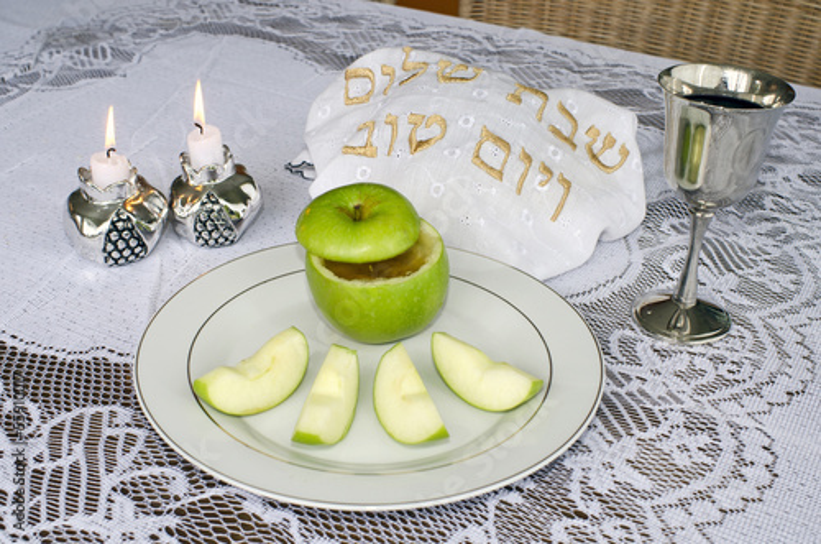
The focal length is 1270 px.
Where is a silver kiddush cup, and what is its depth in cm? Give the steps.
Location: (710, 176)
Edge pixels: (677, 341), (733, 68)
Span in the image = √((733 − 677)² + (341 − 68)²) = 279 px
Real span ≈ 16.2 cm
Distance from the camera = focal length × real span ÷ span in the image = 1270 × 16.2 ÷ 279 = 73.7 cm
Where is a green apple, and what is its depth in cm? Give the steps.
Location: (380, 280)
Edge pixels: (322, 194), (419, 331)
Span in the image = √((419 − 322)² + (331 − 194)²) = 168 px
Real span ≈ 9.7 cm
Distance from the camera = focal length × real span ÷ span in the image = 1270 × 9.7 ÷ 168 = 73.3 cm
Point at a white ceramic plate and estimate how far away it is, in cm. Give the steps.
Location: (368, 449)
Edge pixels: (135, 380), (598, 393)
Span in the image = √((598 − 135)² + (393 − 380)²) = 463 px
Real span ≈ 25.0 cm
Distance from the camera = focal length × real span ÷ span in the image = 1270 × 25.0 ÷ 463 = 68.6 cm
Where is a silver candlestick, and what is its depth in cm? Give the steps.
Location: (115, 219)
Edge pixels: (64, 221), (166, 217)
Span in the image = √((166 − 64)² + (221 − 217)²) = 102 px
Real span ≈ 6.5 cm
Distance from the camera = focal length × real span ÷ span in the image = 1270 × 6.5 ÷ 102 = 80.9 cm
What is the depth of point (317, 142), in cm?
92.5
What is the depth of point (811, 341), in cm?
76.3
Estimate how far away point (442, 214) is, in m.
0.842
